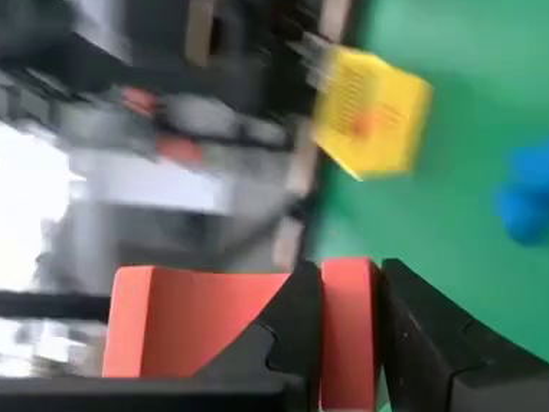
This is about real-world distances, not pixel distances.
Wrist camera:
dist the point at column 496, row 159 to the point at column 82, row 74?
Around 314 millimeters
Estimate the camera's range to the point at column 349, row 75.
Around 541 millimeters
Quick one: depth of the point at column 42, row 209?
Around 3785 millimeters
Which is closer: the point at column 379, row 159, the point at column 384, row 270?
The point at column 384, row 270
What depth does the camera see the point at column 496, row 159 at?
Around 337 millimeters
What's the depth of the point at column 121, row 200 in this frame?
Around 3986 millimeters
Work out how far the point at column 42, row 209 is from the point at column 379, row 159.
Around 3862 millimeters
